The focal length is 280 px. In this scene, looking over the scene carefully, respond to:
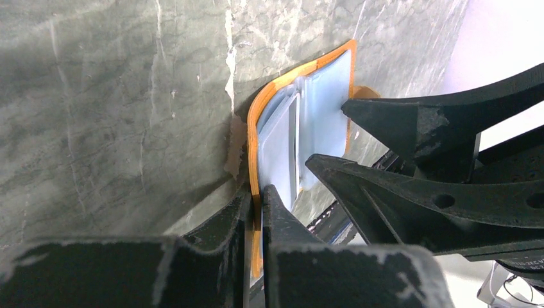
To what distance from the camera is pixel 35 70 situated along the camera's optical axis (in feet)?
0.255

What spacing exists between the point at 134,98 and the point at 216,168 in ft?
0.191

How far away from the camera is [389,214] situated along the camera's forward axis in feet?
0.525

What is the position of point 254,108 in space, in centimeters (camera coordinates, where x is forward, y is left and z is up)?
(14.6, 0.9, 2.5)

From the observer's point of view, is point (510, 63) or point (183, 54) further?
point (510, 63)

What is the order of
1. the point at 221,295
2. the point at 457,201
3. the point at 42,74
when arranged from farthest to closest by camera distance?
the point at 457,201, the point at 42,74, the point at 221,295

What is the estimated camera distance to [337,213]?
1.102 feet

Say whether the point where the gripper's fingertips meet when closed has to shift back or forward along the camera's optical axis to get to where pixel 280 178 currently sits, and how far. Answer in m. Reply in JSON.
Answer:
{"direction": "forward", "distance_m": 0.029}

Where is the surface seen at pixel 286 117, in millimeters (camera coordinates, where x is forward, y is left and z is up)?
(167, -9, 23)

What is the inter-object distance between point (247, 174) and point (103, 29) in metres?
0.106

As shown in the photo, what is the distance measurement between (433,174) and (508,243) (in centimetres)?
8.5

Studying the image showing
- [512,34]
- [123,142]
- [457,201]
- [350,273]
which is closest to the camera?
[350,273]

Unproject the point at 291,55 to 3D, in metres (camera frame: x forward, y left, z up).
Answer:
(0.163, -0.012, 0.059)

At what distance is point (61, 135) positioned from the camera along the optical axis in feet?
0.289

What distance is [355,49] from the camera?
0.223m

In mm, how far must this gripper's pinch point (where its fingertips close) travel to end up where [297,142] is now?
53

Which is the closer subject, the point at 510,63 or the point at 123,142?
the point at 123,142

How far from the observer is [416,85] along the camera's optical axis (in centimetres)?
41.6

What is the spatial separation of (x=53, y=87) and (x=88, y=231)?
0.055 meters

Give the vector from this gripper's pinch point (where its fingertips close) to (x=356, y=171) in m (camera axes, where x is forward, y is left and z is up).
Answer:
(0.010, -0.055, 0.009)

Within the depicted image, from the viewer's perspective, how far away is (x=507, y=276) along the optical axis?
0.716 metres

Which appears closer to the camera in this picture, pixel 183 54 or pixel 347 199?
pixel 183 54

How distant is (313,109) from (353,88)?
0.229 feet

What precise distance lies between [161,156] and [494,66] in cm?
70.9

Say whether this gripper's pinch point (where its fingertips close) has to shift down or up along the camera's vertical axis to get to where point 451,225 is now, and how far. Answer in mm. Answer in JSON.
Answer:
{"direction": "down", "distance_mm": 19}

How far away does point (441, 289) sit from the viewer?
0.102 ft

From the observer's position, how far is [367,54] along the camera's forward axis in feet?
0.800
